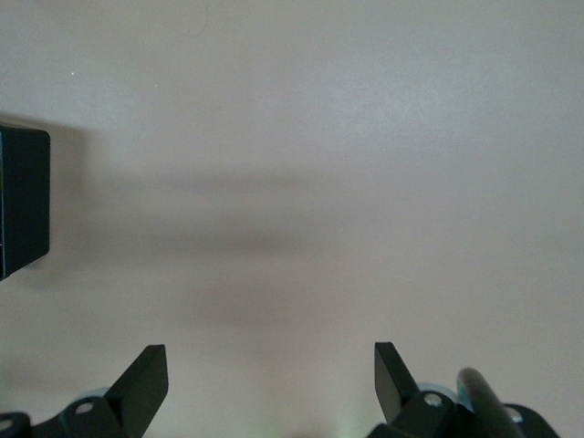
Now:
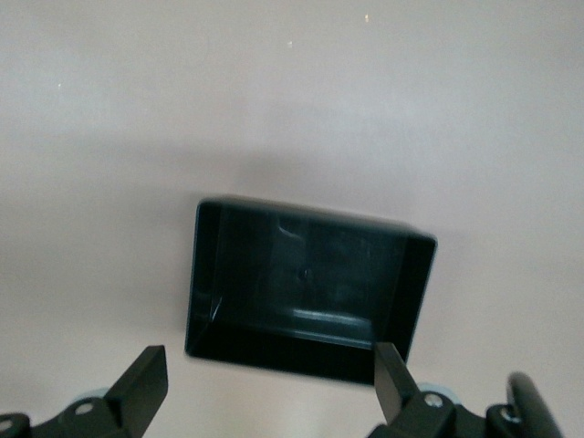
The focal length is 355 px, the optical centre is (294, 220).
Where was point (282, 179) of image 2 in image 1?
[295, 136]
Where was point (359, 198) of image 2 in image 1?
[376, 145]
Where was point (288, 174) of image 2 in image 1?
[301, 131]
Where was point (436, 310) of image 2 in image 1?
[471, 254]
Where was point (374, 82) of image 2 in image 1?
[377, 22]
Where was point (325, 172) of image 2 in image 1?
[338, 124]
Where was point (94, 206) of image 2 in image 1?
[117, 188]
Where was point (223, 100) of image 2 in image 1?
[227, 65]
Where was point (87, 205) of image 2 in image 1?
[110, 188]
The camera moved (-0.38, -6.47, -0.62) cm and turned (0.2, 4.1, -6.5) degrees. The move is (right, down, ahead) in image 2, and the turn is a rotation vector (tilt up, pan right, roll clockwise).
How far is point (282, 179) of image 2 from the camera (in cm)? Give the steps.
In image 1: (295, 136)
Lens distortion: small
Without the rotation = (295, 136) rotated by (-0.2, -4.1, 6.5) degrees = (279, 136)
Shift in y = 136 − 179 = -43 px
Pixels from centre = 136 − 220 = -84 px
Depth = (focal length × move down − pixels from centre × move ahead) ÷ shift = (355 × (-6.47) − (-84) × (-0.62)) ÷ (-43) = (-2296.85 − 52.08) ÷ (-43) = -2348.93 ÷ (-43) = 54.6 cm
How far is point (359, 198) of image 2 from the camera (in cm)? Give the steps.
In image 1: (376, 145)
Lens distortion: small
Without the rotation = (376, 145) rotated by (-0.2, -4.1, 6.5) degrees = (357, 156)
Shift in y = 156 − 198 = -42 px
Pixels from centre = 156 − 220 = -64 px
Depth = (focal length × move down − pixels from centre × move ahead) ÷ shift = (355 × (-6.47) − (-64) × (-0.62)) ÷ (-42) = (-2296.85 − 39.68) ÷ (-42) = -2336.53 ÷ (-42) = 55.6 cm
